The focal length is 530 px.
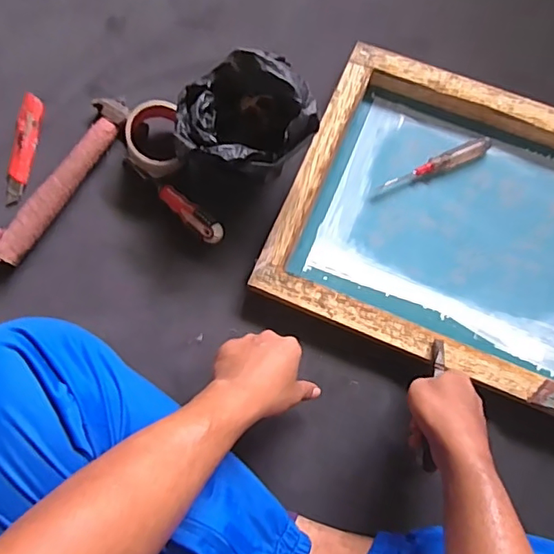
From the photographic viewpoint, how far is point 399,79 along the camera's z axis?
0.714 m

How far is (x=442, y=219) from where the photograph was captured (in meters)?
0.696

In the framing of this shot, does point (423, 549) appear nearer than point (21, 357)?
No

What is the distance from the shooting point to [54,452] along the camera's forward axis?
0.432 metres

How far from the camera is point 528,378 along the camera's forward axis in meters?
0.619

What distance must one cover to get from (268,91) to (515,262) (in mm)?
394

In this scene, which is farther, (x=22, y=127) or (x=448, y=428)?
(x=22, y=127)

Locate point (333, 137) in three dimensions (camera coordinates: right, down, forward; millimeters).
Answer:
(74, -185, 695)

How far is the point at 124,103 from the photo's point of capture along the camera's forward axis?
73.0 centimetres

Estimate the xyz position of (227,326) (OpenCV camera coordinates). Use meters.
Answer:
(-0.064, 0.064, 0.686)

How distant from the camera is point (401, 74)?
0.712 meters

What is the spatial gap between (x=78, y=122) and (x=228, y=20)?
0.262m

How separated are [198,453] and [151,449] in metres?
0.041

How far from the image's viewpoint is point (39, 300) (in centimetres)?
69.7

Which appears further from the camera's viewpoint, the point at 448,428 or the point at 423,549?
the point at 423,549

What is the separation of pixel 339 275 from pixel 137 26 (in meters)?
0.469

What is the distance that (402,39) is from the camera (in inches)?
30.10

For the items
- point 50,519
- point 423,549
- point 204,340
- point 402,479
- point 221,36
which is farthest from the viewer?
point 221,36

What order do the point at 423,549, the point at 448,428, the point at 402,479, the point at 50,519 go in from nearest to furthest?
the point at 50,519
the point at 448,428
the point at 423,549
the point at 402,479

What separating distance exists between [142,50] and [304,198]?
0.335 m

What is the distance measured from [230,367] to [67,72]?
50.0cm

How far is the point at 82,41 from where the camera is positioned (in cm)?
75.3

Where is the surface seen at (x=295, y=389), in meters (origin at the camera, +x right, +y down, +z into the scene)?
(0.020, 0.121, 0.566)
